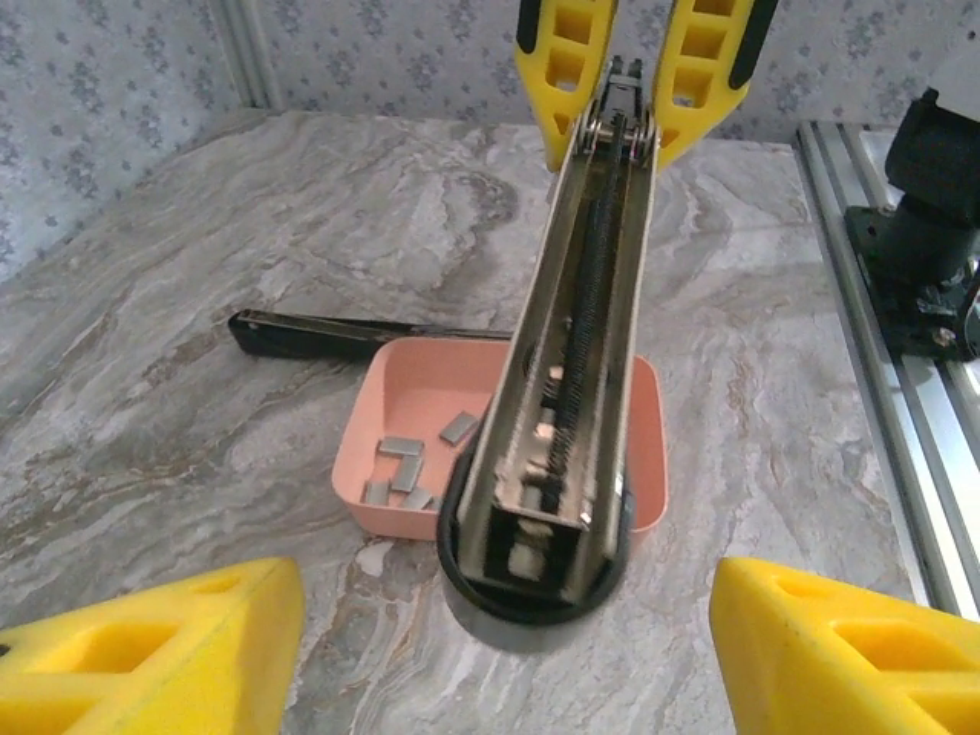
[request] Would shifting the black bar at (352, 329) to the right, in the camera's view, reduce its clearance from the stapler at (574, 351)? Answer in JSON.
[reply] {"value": "yes"}
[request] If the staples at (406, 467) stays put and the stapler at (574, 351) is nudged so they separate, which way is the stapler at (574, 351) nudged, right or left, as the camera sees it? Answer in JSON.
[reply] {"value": "right"}
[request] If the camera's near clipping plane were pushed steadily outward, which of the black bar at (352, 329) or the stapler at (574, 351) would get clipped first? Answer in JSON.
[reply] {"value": "the stapler"}
